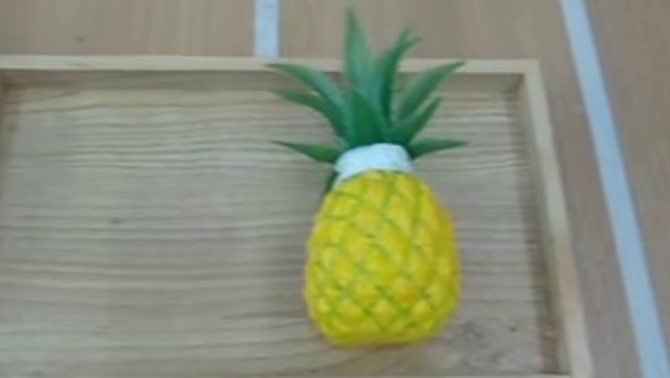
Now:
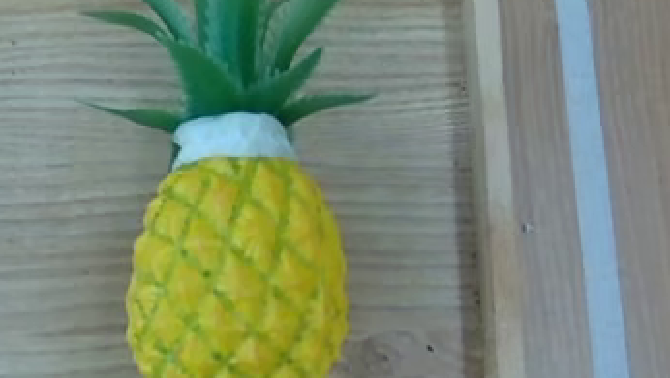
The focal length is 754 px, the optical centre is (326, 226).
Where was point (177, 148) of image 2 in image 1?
[335, 174]
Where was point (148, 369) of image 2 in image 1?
[325, 308]
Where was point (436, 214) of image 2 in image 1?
[511, 237]
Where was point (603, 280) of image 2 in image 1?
[639, 287]
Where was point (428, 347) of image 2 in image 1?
[512, 329]
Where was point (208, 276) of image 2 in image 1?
[371, 237]
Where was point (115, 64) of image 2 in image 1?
[277, 138]
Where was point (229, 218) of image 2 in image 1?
[383, 202]
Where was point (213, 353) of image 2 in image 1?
[376, 286]
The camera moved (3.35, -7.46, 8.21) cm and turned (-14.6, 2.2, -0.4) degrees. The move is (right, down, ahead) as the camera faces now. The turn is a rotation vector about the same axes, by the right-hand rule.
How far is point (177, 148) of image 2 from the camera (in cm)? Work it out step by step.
In image 1: (335, 174)
Lens distortion: small
Corrected for the turn = (335, 174) rotated by (14.6, -2.2, 0.4) degrees = (307, -27)
Shift in y = -27 - 148 = -175 px
Pixels from centre = -27 - 226 = -253 px
Depth = (focal length * move down - pixels from centre * move ahead) / shift = (754 * (-7.46) - (-253) * 8.21) / (-175) = (-5624.84 - (-2077.13)) / (-175) = -3547.71 / (-175) = 20.3 cm
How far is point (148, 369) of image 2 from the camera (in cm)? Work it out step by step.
In image 1: (325, 308)
Lens distortion: small
Corrected for the turn = (325, 308) rotated by (14.6, -2.2, 0.4) degrees = (296, 115)
Shift in y = 115 - 369 = -254 px
Pixels from centre = 115 - 226 = -111 px
Depth = (focal length * move down - pixels from centre * move ahead) / shift = (754 * (-7.46) - (-111) * 8.21) / (-254) = (-5624.84 - (-911.31)) / (-254) = -4713.53 / (-254) = 18.6 cm
